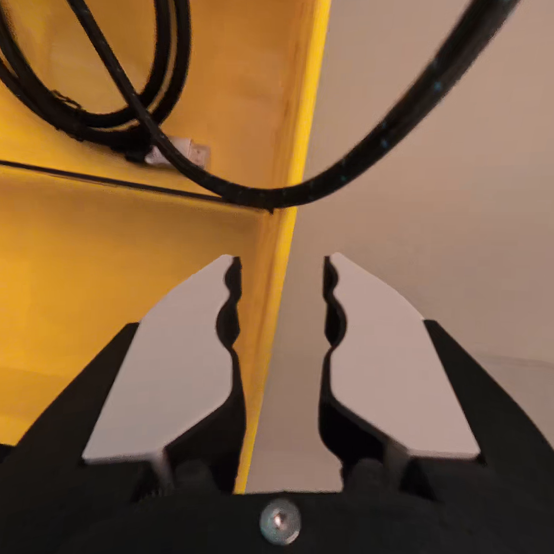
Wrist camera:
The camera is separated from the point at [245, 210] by 220 mm.
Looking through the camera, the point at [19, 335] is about 232 mm away.
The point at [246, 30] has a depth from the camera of 205 mm.
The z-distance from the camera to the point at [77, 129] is 197 mm.
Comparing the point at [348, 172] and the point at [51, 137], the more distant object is the point at [51, 137].
